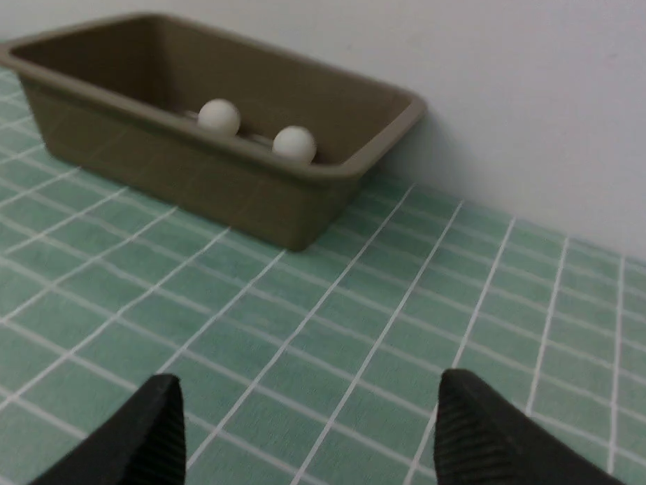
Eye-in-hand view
> Looking at this photo, what's the depth of point (479,136)?
507 mm
> Looking at this photo, what's the depth of point (410,76)?
501 mm
> Looking at this photo, what's the depth of point (242,88)?
506 mm
> Looking at this photo, what's the depth of point (150,331)?
311 mm
> Looking at this photo, what's the depth of point (94,320)?
307 mm
> Looking at this photo, what's the depth of point (73,185)?
377 mm
